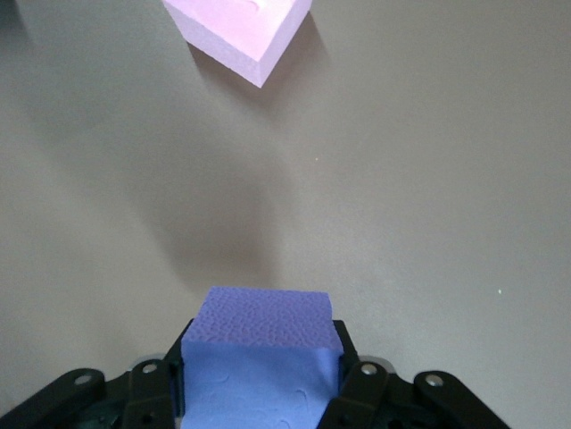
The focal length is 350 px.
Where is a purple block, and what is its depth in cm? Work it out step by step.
Position in the image: (262, 350)
Edges: (183, 357), (338, 357)
Apparent size = 338 - 183 = 155 px
Physical size ≈ 5.6 cm
Depth = focal length · physical size / apparent size = 350 · 5.6 / 155 = 12.6 cm
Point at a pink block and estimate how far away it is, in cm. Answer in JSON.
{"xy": [246, 35], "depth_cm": 17.7}
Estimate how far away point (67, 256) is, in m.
0.248
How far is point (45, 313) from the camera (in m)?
0.253
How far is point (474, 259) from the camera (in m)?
0.263
